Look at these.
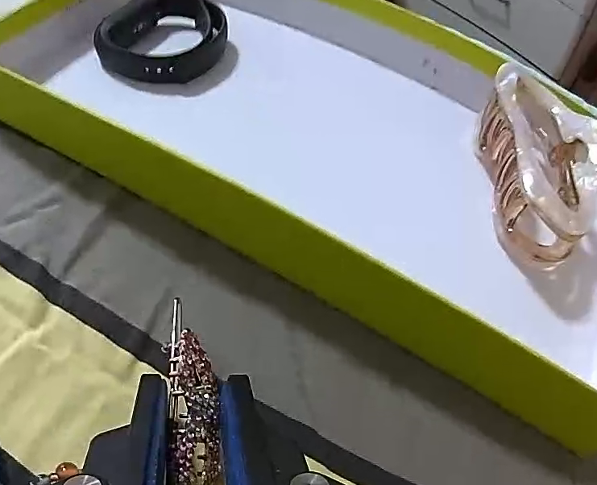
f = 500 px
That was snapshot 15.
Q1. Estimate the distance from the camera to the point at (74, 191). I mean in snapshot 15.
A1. 16.1 cm.

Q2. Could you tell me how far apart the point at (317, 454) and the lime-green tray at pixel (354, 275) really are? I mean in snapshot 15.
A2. 4.9 cm.

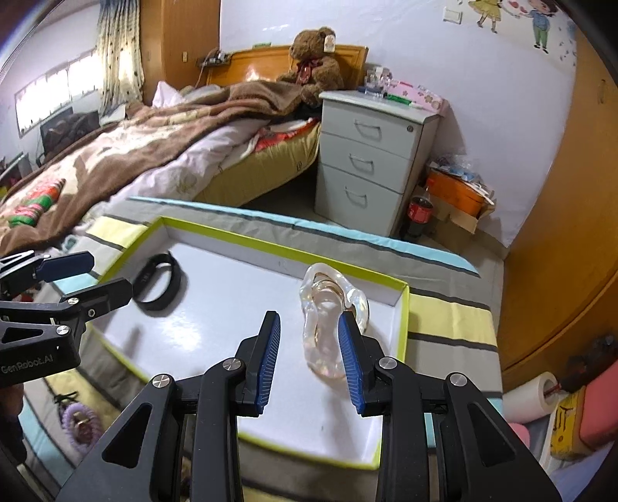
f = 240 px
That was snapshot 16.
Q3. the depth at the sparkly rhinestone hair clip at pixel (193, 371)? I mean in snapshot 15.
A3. 12.2 cm.

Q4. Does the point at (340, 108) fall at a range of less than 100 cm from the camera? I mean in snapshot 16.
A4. Yes.

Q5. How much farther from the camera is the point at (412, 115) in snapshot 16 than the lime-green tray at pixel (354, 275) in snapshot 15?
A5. 48.3 cm.

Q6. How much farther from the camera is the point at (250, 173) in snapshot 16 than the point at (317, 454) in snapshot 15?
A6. 62.7 cm.

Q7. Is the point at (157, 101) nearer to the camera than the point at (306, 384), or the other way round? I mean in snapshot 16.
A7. The point at (306, 384).

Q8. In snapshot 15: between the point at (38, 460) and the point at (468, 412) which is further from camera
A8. The point at (468, 412).

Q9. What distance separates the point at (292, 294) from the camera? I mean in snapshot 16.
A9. 21.7 cm.

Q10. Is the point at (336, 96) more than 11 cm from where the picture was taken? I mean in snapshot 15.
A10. Yes.

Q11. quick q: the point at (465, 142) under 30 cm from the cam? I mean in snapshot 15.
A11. Yes.

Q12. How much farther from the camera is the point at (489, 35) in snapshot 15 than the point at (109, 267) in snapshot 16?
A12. 67.2 cm.

